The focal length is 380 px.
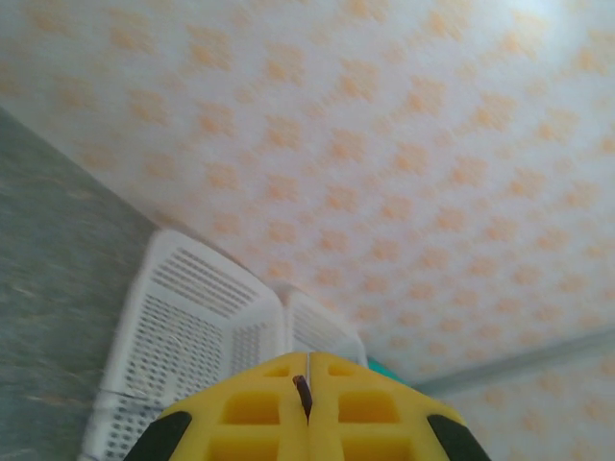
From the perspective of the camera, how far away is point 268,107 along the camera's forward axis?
1.661ft

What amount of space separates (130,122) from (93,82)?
0.211 feet

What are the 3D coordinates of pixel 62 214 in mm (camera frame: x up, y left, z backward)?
(23, 330, -516)

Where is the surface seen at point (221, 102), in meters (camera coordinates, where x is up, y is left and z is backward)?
(0.172, 0.109, -0.503)

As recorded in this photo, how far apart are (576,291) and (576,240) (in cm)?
14.7

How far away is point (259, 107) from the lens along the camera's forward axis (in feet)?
1.662

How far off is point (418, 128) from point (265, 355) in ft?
1.359

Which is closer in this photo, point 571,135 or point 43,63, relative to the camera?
point 43,63

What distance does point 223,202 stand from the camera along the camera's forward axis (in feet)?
2.018

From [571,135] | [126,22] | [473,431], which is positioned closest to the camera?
[126,22]

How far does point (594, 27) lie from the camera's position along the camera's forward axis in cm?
42.8

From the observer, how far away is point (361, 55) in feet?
1.501

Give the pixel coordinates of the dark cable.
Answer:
(303, 387)

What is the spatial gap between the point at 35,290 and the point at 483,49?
0.607m

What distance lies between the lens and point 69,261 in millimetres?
494

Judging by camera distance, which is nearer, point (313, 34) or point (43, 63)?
point (313, 34)

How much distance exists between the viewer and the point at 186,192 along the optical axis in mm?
605

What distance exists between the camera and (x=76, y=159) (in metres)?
0.568
